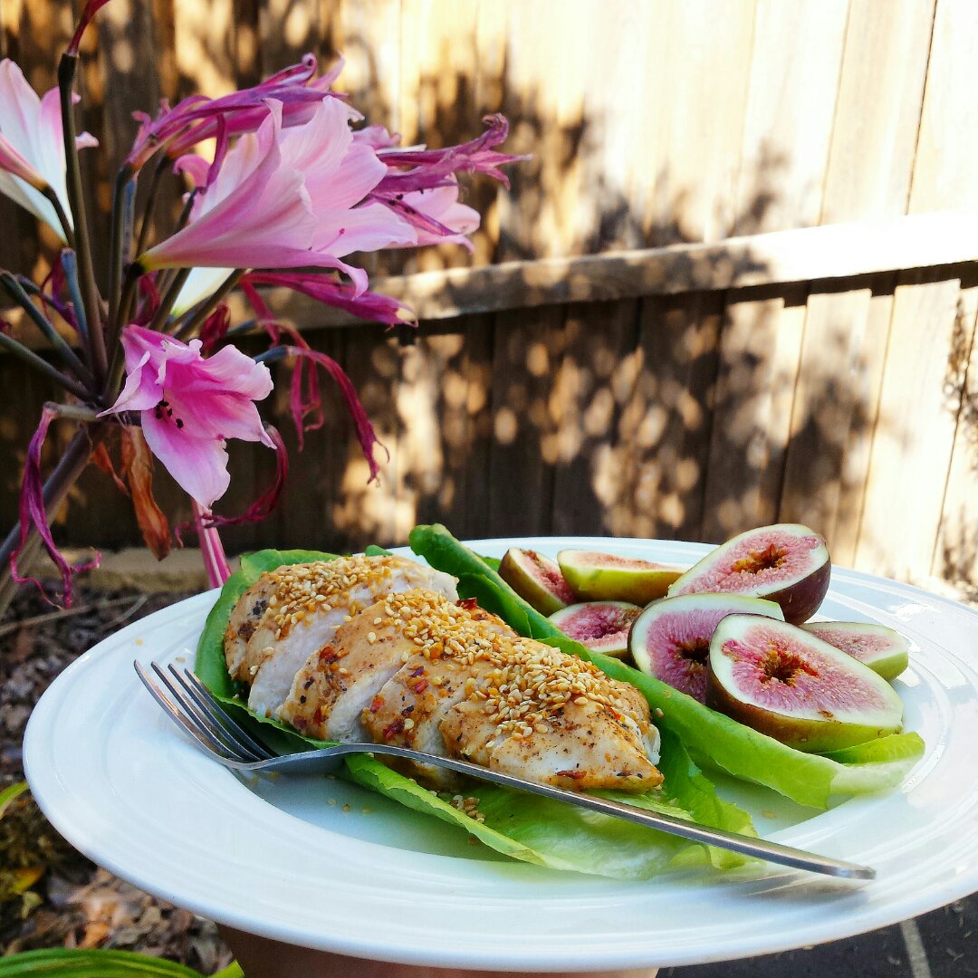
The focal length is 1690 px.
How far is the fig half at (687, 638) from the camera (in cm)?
52.6
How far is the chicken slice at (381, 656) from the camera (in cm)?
48.8
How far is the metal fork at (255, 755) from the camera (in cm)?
46.6
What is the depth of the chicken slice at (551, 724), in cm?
46.3
